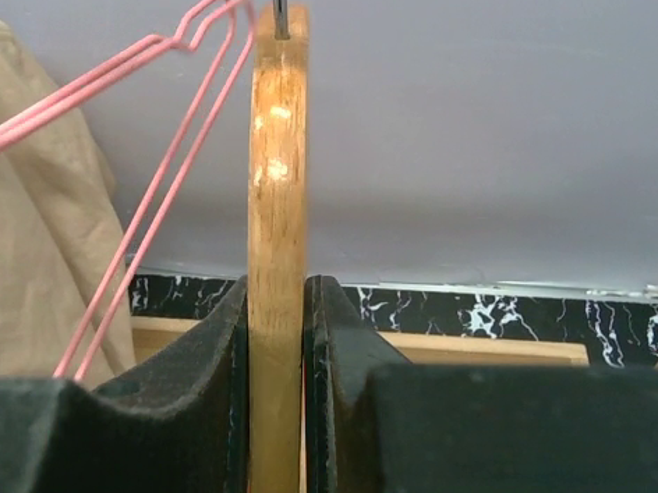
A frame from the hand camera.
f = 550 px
Tell me how far into the scene point column 445, row 216 sits, measured from the camera. Give it in cm. Digits only. Answer: 58.8
What distance is point column 324, row 375 from the camera at? Give it in cm. Digits only. Answer: 8.0
Point column 502, row 141 — depth? Give it in cm. Digits only. Answer: 50.0
What depth would a depth sensor at the camera report for point column 53, row 7? Give it in cm. Digits only. Answer: 42.4
